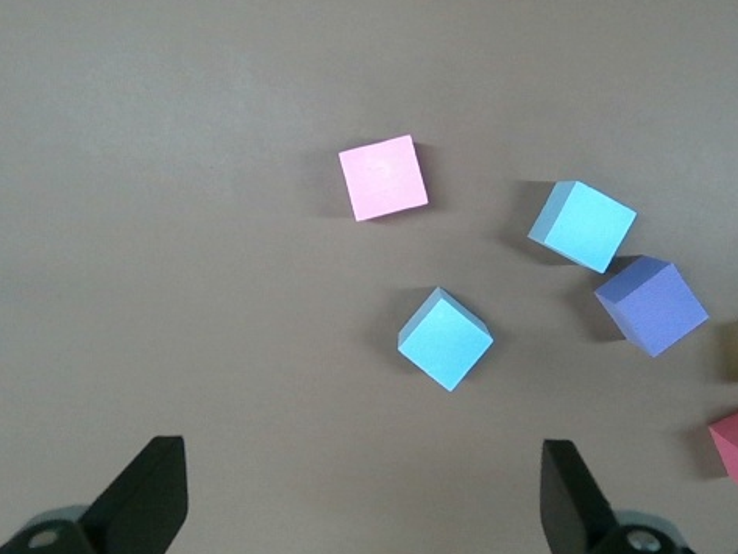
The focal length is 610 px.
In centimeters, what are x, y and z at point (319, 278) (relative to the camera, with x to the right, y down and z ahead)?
(-4.7, 0.1, 58.5)

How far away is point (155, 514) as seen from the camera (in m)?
0.14

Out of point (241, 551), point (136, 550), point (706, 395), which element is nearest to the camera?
point (136, 550)

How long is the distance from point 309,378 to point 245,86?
284 mm

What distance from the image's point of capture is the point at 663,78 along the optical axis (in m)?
0.54

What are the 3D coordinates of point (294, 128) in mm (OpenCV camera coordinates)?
(-70, -139, 564)

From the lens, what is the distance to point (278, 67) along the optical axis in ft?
1.82

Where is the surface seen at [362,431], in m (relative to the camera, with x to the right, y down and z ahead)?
(-0.005, 0.152, 0.606)

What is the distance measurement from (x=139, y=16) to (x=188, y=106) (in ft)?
0.30

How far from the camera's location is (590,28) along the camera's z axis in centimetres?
54.0

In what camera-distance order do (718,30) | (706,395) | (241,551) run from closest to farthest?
1. (718,30)
2. (706,395)
3. (241,551)

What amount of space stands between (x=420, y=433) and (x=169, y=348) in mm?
258

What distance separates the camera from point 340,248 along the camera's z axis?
1.902 ft

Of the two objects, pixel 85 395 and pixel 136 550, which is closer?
pixel 136 550

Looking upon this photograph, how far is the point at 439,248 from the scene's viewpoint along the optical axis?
0.58 metres

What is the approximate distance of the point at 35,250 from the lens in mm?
590

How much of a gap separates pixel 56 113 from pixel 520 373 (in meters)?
0.51

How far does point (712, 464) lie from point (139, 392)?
576 millimetres

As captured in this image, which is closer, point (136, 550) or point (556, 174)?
point (136, 550)

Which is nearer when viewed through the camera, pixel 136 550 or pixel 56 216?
pixel 136 550

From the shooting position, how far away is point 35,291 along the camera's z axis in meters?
0.60

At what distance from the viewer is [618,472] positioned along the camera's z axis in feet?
1.98

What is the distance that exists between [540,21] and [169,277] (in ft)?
1.40
